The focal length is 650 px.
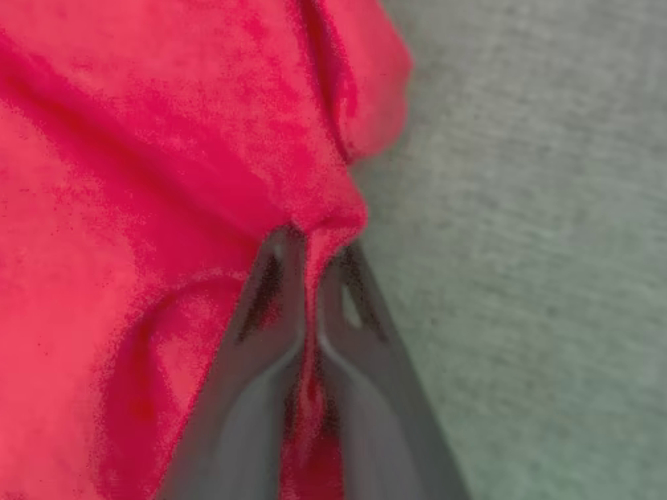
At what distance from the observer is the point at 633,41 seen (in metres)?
0.102

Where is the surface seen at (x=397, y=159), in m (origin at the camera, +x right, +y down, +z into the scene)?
(0.010, -0.015, 0.105)

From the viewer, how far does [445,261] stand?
0.107 metres

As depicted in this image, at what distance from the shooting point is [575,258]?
0.105 metres

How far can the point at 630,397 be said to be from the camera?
0.106m

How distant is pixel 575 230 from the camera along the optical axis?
4.12 inches

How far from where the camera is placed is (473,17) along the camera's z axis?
0.103m

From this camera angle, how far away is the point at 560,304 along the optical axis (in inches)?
4.17

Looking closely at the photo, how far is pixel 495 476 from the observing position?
111mm

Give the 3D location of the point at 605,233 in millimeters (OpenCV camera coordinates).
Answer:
(43, -3, 104)

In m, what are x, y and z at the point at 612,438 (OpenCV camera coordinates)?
(0.045, 0.030, 0.107)

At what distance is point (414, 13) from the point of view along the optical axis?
10.4cm
